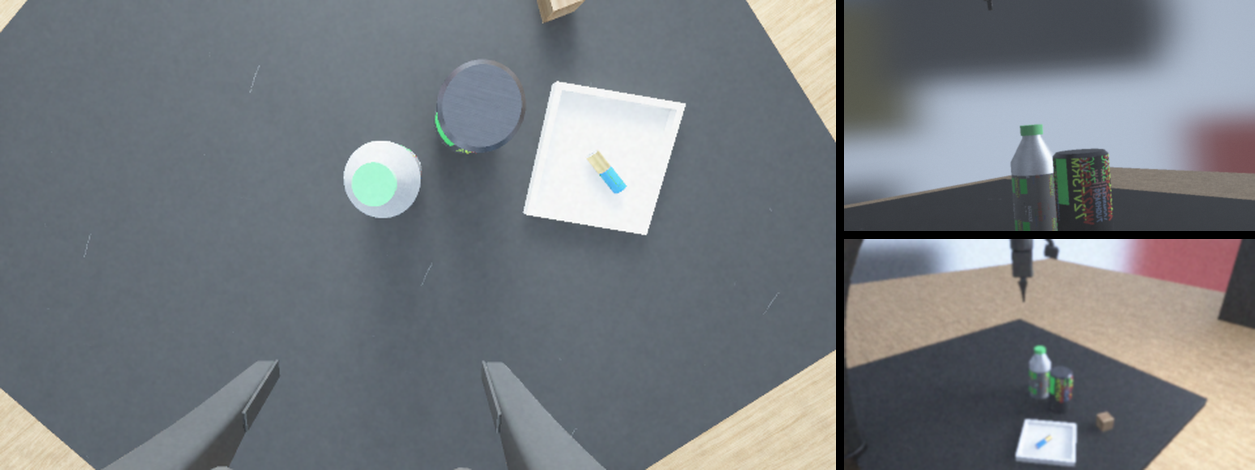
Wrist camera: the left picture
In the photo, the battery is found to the right of the gripper.
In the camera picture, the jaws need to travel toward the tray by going up.
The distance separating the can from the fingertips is 22 cm.
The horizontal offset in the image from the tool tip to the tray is 23 cm right.
